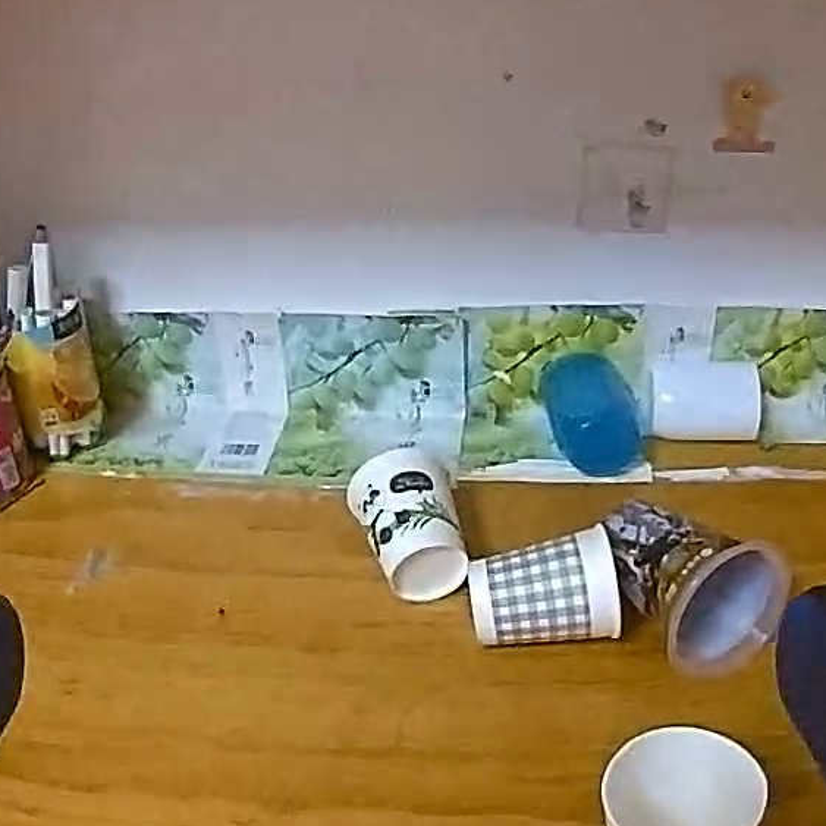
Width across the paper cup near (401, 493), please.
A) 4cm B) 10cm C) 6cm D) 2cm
C
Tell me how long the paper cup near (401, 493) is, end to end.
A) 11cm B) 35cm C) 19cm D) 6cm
A
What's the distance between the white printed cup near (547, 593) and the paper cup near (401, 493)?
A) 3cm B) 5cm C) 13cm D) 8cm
C
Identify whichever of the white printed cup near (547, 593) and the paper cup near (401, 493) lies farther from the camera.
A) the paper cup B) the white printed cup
A
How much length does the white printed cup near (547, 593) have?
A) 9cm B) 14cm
A
